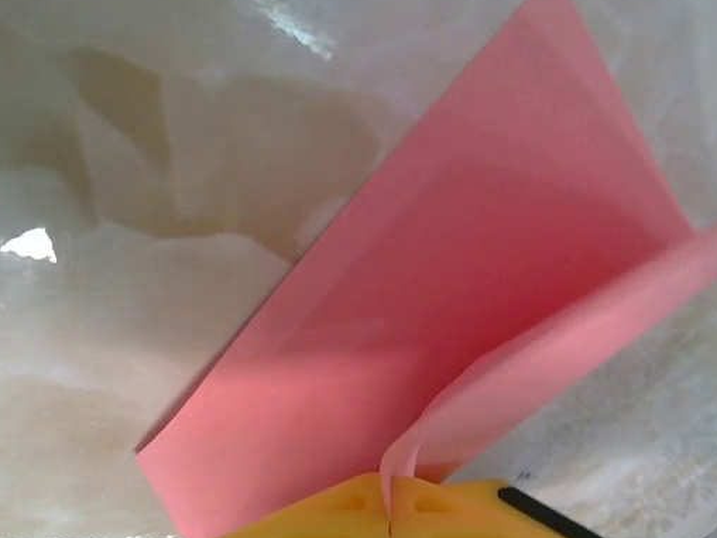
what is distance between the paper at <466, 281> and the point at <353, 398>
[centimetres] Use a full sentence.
distance from the paper at <466, 281> to the point at <353, 398> is roughly 3 centimetres

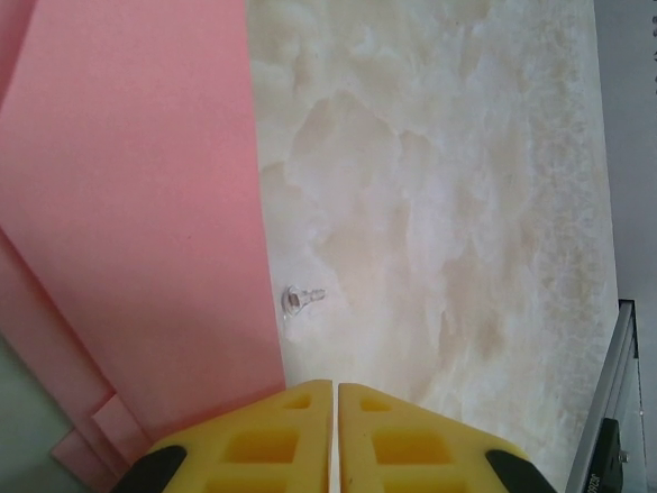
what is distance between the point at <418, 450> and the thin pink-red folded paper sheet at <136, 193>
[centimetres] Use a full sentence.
distance from the point at <418, 450> to the thin pink-red folded paper sheet at <136, 193> is roughly 6 centimetres

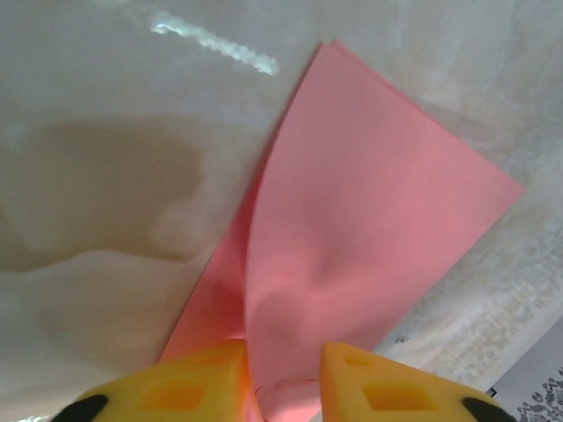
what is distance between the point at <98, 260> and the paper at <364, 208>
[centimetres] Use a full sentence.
distance from the point at <98, 260> to the paper at <364, 208> is roughly 6 centimetres

